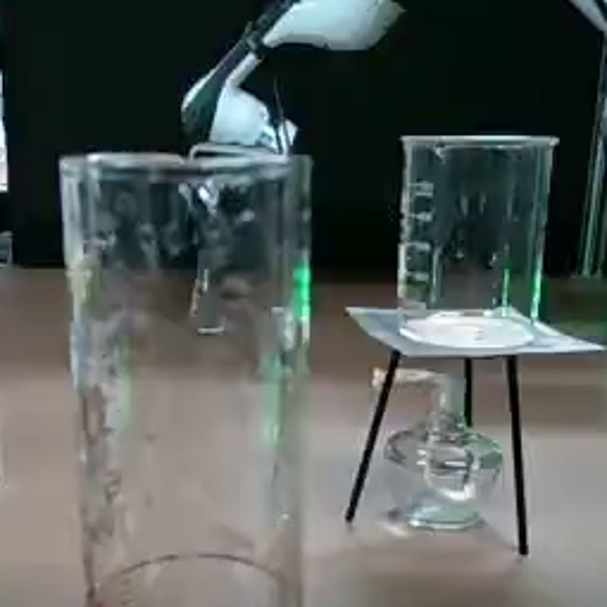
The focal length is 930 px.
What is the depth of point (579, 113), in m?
1.665
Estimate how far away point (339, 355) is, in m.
1.087
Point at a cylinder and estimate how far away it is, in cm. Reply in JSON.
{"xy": [189, 393], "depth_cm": 11.5}
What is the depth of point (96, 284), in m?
0.112
